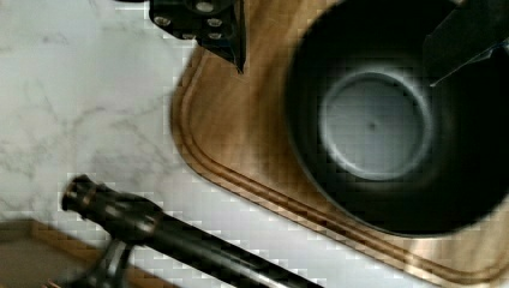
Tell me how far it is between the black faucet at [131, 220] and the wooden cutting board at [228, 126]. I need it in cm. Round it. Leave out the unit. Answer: 11
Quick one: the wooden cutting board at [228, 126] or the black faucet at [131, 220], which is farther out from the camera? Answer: wooden cutting board
